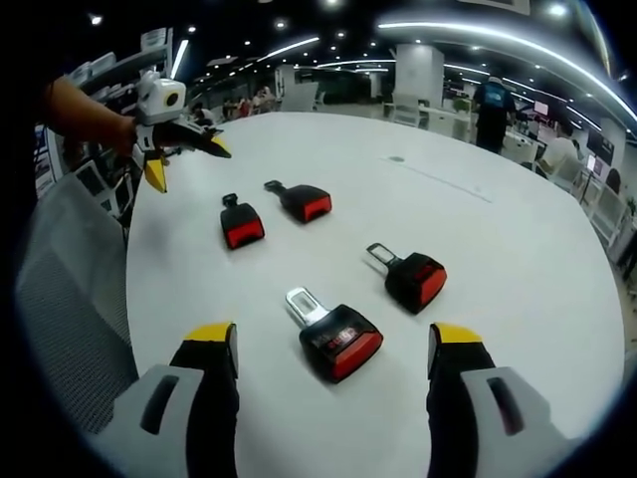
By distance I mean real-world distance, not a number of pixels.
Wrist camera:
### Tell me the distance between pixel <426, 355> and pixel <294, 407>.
~4.3 inches

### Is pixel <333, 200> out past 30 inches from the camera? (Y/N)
N

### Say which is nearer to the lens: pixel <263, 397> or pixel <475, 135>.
pixel <263, 397>

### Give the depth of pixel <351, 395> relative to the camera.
~4.6 inches

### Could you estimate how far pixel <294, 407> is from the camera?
~4.3 inches

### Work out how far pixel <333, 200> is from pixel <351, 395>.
~10.7 inches

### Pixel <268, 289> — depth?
~7.8 inches

